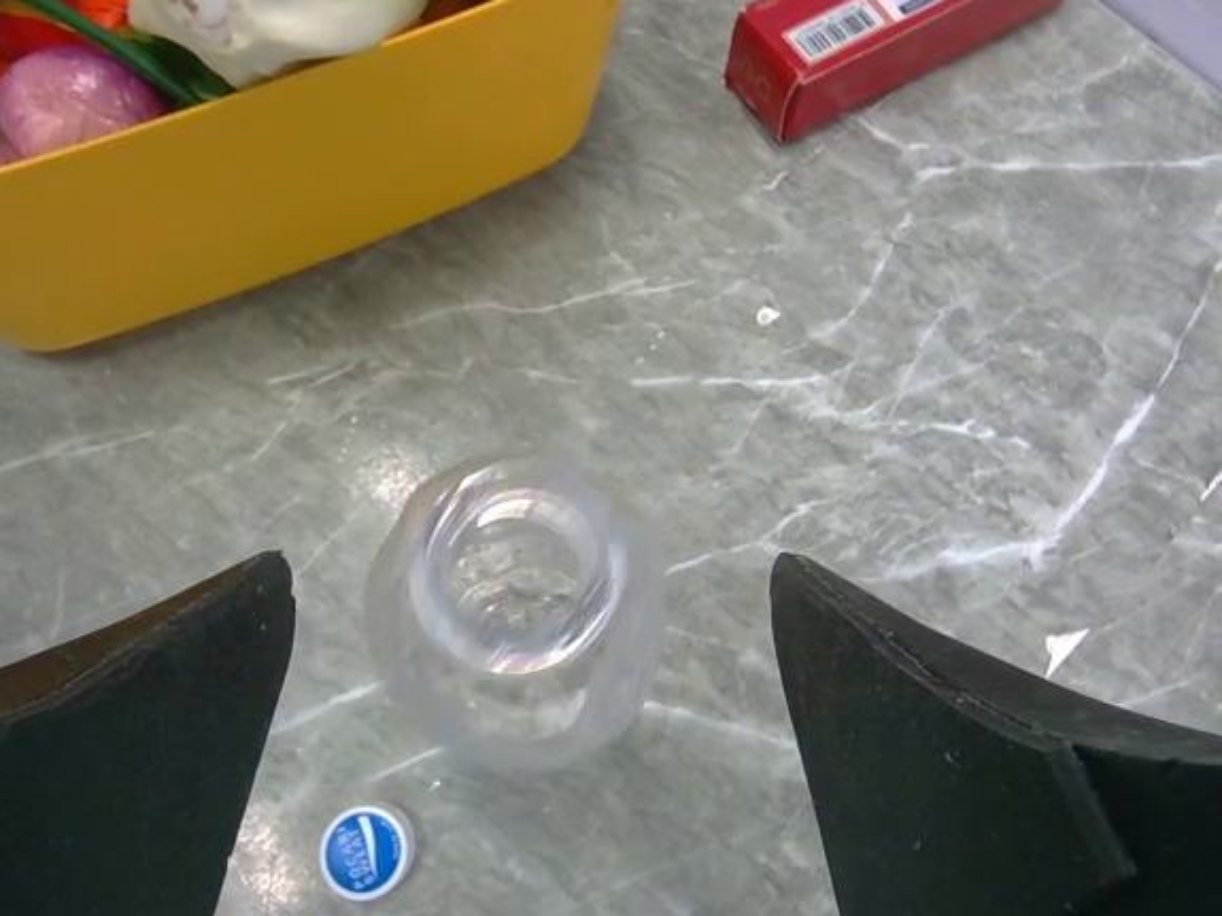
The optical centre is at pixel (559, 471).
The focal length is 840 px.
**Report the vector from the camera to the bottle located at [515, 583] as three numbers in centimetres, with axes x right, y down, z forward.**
(-1.6, 4.3, 32.1)

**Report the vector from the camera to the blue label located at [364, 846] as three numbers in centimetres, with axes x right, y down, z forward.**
(-6.4, 12.4, 27.5)

